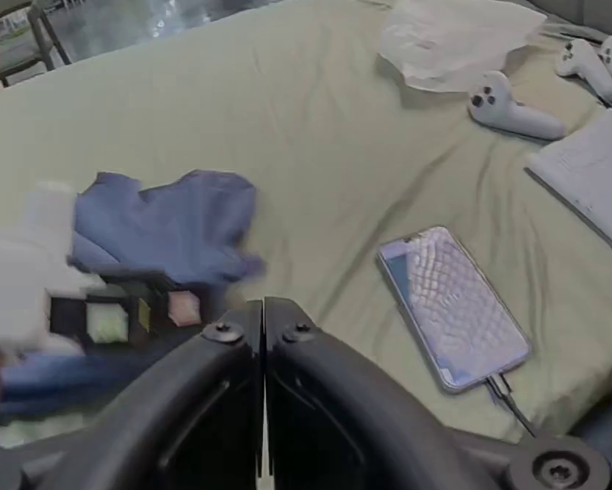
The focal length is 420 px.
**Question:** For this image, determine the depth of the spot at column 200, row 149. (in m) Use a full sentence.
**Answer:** The distance from the camera to the spot at column 200, row 149 is 0.562 metres.

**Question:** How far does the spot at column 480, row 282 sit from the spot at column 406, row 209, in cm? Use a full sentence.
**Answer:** In the real scene, the spot at column 406, row 209 and the spot at column 480, row 282 are separated by 11.5 centimetres, point to point.

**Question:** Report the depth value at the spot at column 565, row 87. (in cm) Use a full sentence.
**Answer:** In camera coordinates, the spot at column 565, row 87 has a depth of 50.6 centimetres.

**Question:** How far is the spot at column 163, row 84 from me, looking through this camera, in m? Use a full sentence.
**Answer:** From the viewpoint of this photo, the spot at column 163, row 84 is 0.762 metres away.

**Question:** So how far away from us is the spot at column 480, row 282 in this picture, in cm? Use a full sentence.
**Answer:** The camera sees the spot at column 480, row 282 at a depth of 34.0 centimetres.

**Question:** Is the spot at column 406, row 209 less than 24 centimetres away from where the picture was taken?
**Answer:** No.

